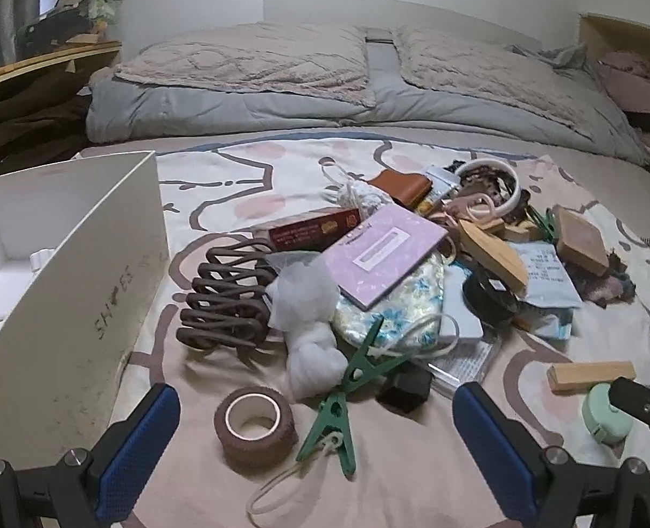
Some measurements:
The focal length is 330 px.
In the comparison between pixel (x=221, y=490) and pixel (x=422, y=43), the closer to the camera is pixel (x=221, y=490).
The distance from the camera to pixel (x=217, y=379) is 0.194 meters.
Along the camera's viewing axis, pixel (x=70, y=133) is 0.602 meters out.
